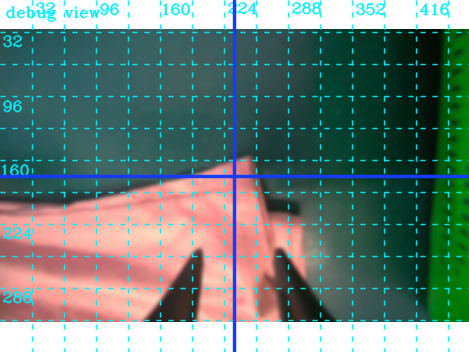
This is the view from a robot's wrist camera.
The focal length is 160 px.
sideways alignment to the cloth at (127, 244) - Left by 0.098 m.
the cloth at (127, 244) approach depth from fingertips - 0.046 m.
